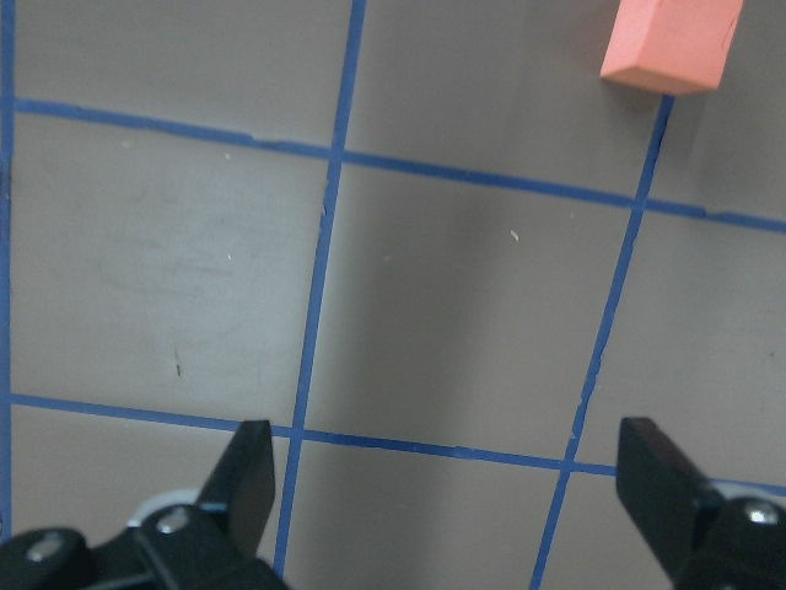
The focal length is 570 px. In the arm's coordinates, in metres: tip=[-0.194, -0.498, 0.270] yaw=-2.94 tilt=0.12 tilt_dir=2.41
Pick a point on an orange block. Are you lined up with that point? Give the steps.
Orange block: at (669, 46)
Where the gripper would land: (398, 228)
Offset right in the image ≈ 0.175 m
Offset up in the image ≈ 0.123 m
Image right, in the arm's axes = (cos(yaw), sin(yaw)) = (cos(-2.94), sin(-2.94)) = (-0.980, -0.200)
Image up, in the arm's axes = (-sin(yaw), cos(yaw)) = (0.200, -0.980)
Move = offset right * image right + offset up * image up = 0.175 * (-0.980, -0.200) + 0.123 * (0.200, -0.980) = (-0.147, -0.156) m
Goal = tip + move = (-0.194, -0.498) + (-0.147, -0.156) = (-0.341, -0.654) m
Length of the move = sqrt((-0.147)^2 + (-0.156)^2) = 0.214 m
Lined up (within 0.02 m)? 0.214 >= 0.02, so no
